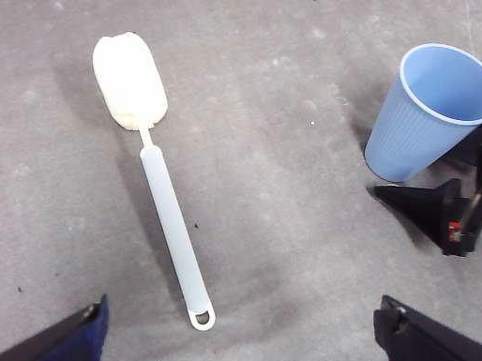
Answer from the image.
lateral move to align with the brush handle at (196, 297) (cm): 3.8 left
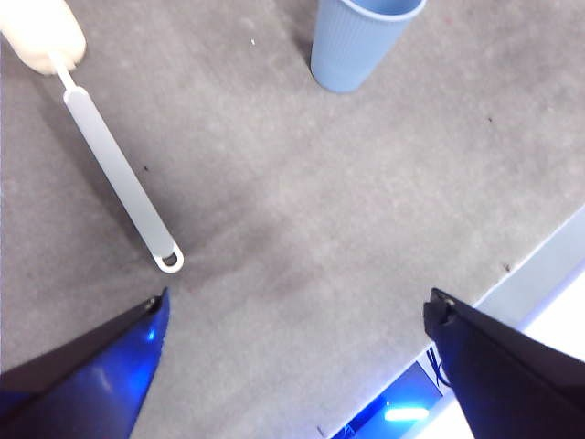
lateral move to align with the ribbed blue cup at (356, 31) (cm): 4.5 right
